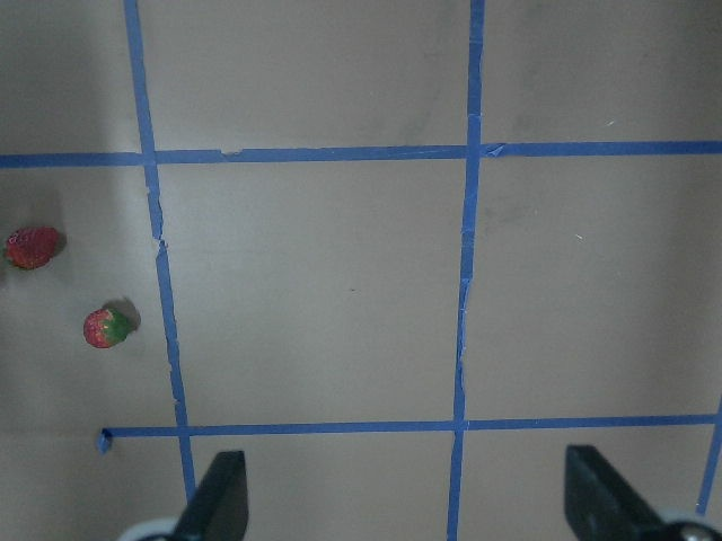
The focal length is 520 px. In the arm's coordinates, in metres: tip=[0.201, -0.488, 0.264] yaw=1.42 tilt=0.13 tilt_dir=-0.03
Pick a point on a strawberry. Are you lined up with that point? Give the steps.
Strawberry: at (31, 245)
Where the gripper would land: (375, 268)
Gap right in the image ≈ -0.253 m
Gap up in the image ≈ 0.031 m
Image right, in the arm's axes = (cos(yaw), sin(yaw)) = (cos(1.42), sin(1.42)) = (0.150, 0.989)
Image up, in the arm's axes = (-sin(yaw), cos(yaw)) = (-0.989, 0.150)
Move = gap right × image right + gap up × image up = -0.253 × (0.150, 0.989) + 0.031 × (-0.989, 0.150) = (-0.069, -0.246) m
Target = tip + move = (0.201, -0.488) + (-0.069, -0.246) = (0.132, -0.734) m
Length of the move = √((-0.069)² + (-0.246)²) = 0.255 m
Lined up (within 0.02 m)? 0.255 ≥ 0.02, so no
